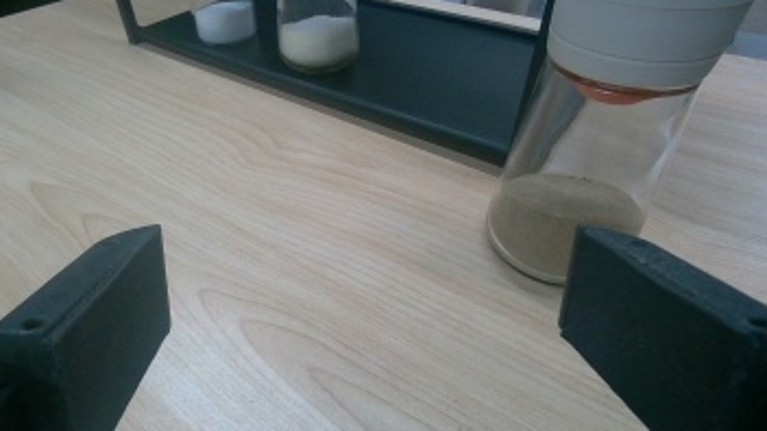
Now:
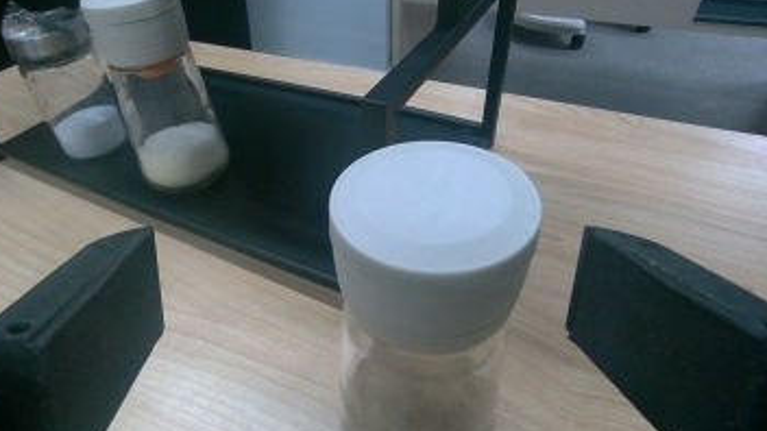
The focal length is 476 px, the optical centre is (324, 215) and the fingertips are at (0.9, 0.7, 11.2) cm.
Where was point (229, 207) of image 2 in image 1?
[361, 87]
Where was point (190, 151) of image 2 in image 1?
[331, 32]
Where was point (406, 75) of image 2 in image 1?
out of view
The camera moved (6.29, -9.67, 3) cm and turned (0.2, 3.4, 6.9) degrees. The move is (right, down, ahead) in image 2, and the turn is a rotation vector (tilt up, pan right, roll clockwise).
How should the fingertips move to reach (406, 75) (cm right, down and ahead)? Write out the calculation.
Match in image 1: out of view, so can't triangulate
Depth by eye ≈ 18.1 cm
Right of the camera = (x − centre x) × depth / focal length = (406 − 324) × 18.1 / 476 = 3.1 cm
Down from the camera = (y − centre y) × depth / focal length = (75 − 215) × 18.1 / 476 = -5.3 cm
Offset = (right, down, depth) − fingertips = (3.1, -5.3, 18.1) − (0.9, 0.7, 11.2) = (2.2, -6.0, 6.9) cm
Between the fingers? no
